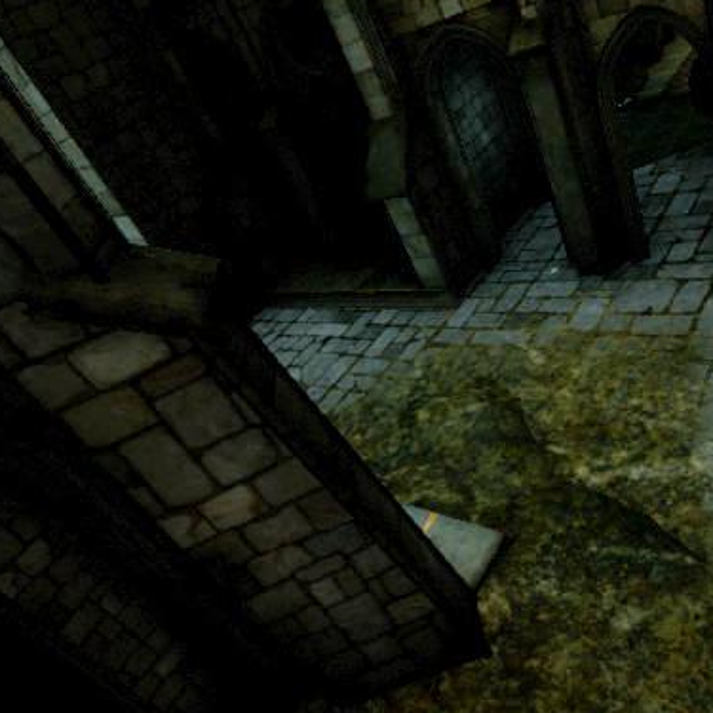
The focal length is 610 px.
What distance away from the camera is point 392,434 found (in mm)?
9376

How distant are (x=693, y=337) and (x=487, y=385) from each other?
2.97 m

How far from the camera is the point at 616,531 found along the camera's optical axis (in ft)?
20.4

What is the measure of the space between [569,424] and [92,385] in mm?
5978

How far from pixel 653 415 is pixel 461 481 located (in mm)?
2553

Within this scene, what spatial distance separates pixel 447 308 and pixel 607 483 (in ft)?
17.9

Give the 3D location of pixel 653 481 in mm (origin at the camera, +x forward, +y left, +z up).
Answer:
(6556, -3347, -1413)

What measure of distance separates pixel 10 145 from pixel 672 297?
8.60 meters

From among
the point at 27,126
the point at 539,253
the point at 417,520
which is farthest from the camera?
the point at 539,253

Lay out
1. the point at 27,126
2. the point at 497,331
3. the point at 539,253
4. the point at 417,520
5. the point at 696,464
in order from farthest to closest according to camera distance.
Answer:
the point at 539,253
the point at 497,331
the point at 417,520
the point at 696,464
the point at 27,126

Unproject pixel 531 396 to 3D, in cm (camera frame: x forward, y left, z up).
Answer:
(858, -255, -58)

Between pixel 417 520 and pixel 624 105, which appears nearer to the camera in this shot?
pixel 417 520

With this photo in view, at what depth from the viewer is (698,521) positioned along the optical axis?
19.5ft

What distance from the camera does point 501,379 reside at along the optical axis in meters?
9.21

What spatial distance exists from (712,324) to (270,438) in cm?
678

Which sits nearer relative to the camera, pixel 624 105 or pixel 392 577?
pixel 392 577

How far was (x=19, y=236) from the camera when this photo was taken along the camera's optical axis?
338cm

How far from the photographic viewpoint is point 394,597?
511 centimetres

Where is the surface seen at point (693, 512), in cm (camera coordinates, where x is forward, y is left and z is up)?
(605, -352, -163)

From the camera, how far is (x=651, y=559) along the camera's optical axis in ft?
18.9

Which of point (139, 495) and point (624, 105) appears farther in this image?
point (624, 105)

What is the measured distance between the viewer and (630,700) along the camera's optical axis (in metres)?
4.79

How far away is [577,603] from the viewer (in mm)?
5736
